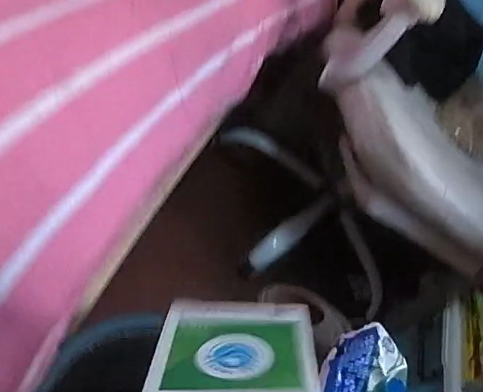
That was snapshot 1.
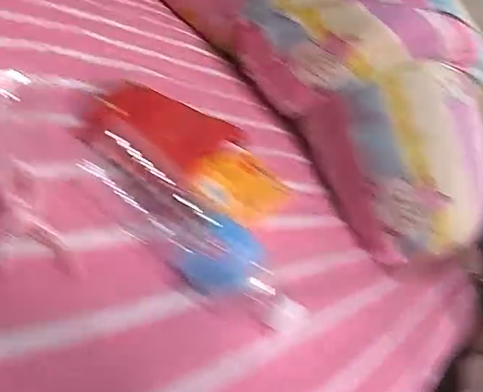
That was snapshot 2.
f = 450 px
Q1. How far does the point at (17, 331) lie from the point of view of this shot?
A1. Approximately 21.8 cm

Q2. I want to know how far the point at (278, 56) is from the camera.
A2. Approximately 75.1 cm

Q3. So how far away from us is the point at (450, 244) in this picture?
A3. Approximately 66.6 cm

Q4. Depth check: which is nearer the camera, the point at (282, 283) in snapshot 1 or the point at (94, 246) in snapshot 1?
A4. The point at (94, 246) in snapshot 1

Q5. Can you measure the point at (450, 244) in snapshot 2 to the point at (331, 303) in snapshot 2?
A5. Approximately 29.2 cm

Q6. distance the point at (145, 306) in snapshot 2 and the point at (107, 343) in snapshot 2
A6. Approximately 5.1 cm

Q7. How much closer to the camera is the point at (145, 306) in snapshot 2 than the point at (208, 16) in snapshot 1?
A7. 16.8 cm

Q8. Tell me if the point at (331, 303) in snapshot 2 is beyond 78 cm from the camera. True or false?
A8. False

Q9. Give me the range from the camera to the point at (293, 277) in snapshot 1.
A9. Approximately 101.7 cm

